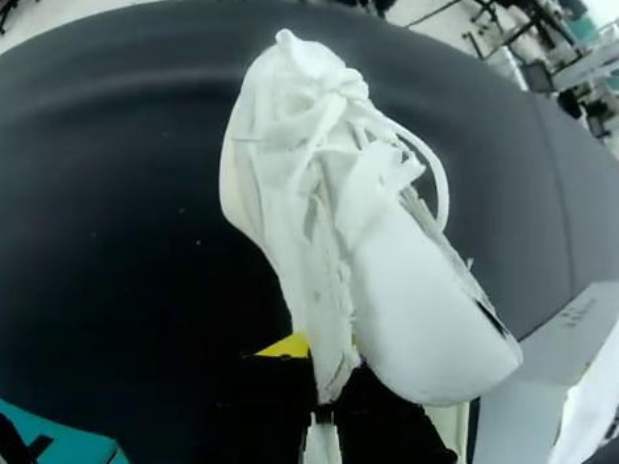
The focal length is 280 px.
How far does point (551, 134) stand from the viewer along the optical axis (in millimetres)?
323

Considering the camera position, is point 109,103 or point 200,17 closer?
point 109,103

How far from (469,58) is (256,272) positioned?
0.383m

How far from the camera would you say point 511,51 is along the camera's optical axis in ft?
3.925

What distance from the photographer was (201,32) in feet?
0.606

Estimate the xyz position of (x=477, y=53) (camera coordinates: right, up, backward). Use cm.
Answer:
(129.5, 139.0, -153.2)

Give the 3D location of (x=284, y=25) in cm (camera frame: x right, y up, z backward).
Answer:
(-2.6, 19.2, -20.7)

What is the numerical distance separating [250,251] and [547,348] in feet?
0.957

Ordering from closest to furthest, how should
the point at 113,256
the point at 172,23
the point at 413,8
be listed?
the point at 113,256
the point at 172,23
the point at 413,8

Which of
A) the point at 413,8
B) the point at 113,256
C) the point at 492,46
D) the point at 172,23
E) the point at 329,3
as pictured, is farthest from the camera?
the point at 492,46

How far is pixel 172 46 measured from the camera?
17.6cm

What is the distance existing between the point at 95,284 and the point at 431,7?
2.491 metres

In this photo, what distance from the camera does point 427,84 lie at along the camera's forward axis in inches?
9.46

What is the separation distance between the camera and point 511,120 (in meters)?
0.281

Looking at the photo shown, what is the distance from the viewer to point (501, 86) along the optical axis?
0.293m

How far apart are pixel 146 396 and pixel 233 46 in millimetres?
271

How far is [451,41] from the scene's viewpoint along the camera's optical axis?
1480 millimetres

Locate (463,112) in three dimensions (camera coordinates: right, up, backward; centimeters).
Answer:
(16.7, 13.0, -24.9)

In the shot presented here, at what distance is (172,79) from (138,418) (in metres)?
0.247

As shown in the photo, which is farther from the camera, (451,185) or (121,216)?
(451,185)

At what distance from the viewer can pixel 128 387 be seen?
133mm

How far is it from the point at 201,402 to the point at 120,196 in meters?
0.143

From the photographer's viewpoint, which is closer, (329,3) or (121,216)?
(121,216)
